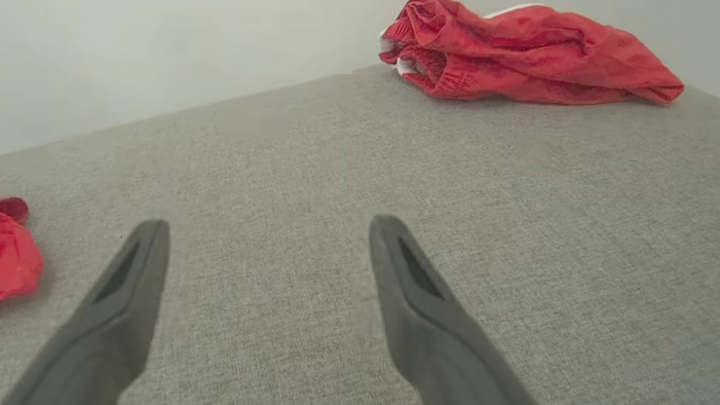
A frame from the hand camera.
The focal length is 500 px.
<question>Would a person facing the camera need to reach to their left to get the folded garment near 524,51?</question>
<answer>yes</answer>
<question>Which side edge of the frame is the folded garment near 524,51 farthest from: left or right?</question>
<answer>left</answer>
